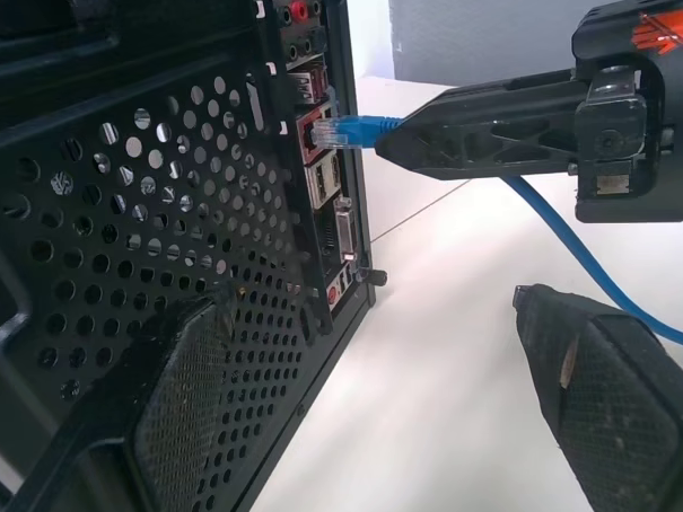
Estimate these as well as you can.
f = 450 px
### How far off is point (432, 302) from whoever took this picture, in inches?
Maybe 11.0 inches.

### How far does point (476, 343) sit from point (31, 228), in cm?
It comes to 21.4 centimetres.

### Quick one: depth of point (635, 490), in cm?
Point (635, 490) sits about 6.2 centimetres away.

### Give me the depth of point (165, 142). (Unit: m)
It's 0.125 metres away.

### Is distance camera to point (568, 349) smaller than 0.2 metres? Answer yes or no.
Yes

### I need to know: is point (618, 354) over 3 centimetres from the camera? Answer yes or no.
Yes

